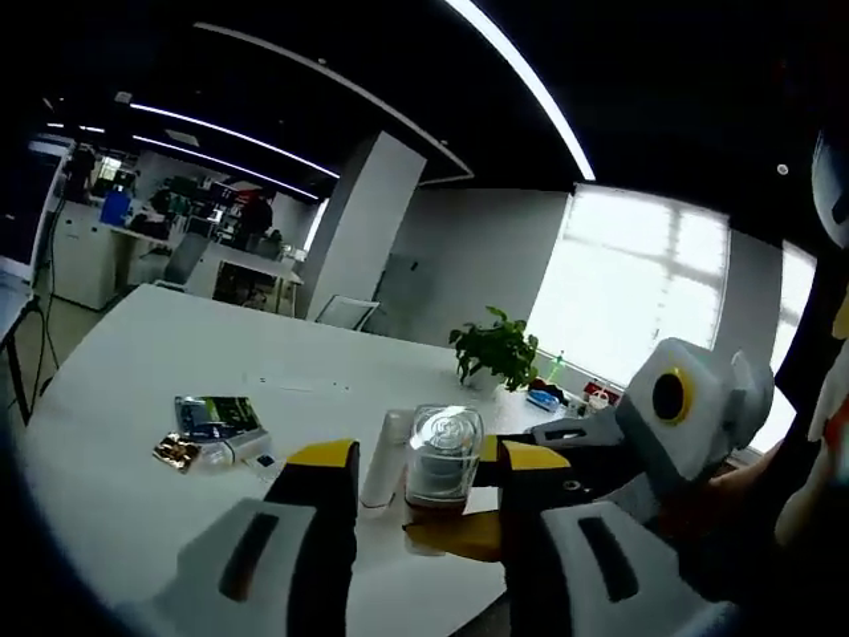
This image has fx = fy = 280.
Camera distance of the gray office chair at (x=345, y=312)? about 1426 mm
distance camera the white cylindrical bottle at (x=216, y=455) about 262 mm
